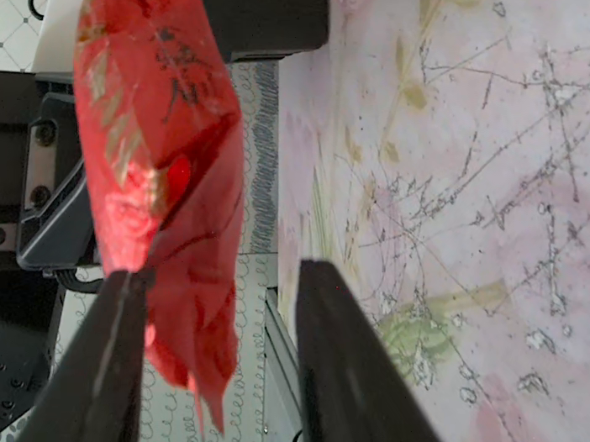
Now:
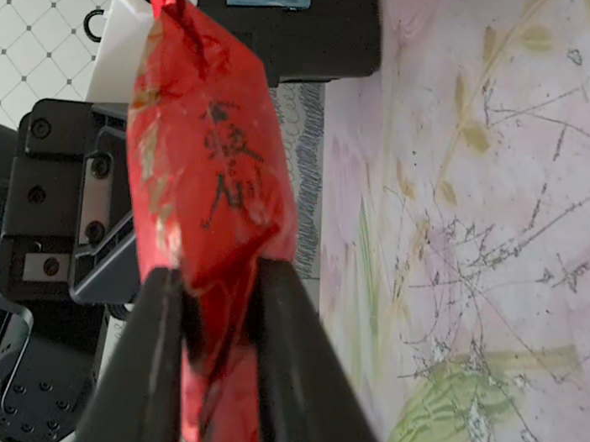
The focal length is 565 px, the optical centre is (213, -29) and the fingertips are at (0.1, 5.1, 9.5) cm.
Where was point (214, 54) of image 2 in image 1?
out of view
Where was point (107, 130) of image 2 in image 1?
[51, 96]
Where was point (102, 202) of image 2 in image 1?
[48, 168]
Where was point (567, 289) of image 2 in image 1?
[496, 227]
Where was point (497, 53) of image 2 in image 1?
[432, 14]
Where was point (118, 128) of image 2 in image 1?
[62, 90]
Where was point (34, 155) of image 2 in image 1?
out of view
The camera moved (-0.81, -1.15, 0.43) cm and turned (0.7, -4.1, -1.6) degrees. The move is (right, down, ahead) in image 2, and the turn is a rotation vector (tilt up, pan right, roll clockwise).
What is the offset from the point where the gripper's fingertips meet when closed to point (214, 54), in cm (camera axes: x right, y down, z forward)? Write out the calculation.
Same point in image 1: out of view, so can't triangulate
Estimated depth: about 11.3 cm
Right of the camera: about 0.0 cm
Down from the camera: about 1.5 cm
Offset = (right, down, depth) - fingertips = (0.0, 1.5, 11.3) - (0.1, 5.1, 9.5) = (-0.1, -3.6, 1.8) cm
Between the fingers? no
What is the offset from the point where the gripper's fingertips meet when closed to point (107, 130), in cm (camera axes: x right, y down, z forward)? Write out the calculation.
Same point in image 1: (51, 96)
Lens distortion: small
Corrected for the turn = (51, 96) rotated by (-0.7, 4.1, 1.6) degrees = (90, 97)
Disparity in y = 97 - 130 = -33 px
Pixels from centre = 97 - (-29) = 126 px
Depth = (focal length * move down - pixels from centre * move ahead) / disparity = (565 * (-1.15) - 126 * 0.43) / (-33) = (-649.75 - 54.18) / (-33) = -703.93 / (-33) = 21.3 cm
Right of the camera: about -4.0 cm
Down from the camera: about 5.6 cm
Offset = (right, down, depth) - fingertips = (-4.0, 5.6, 21.3) - (0.1, 5.1, 9.5) = (-4.1, 0.5, 11.8) cm
Between the fingers? no
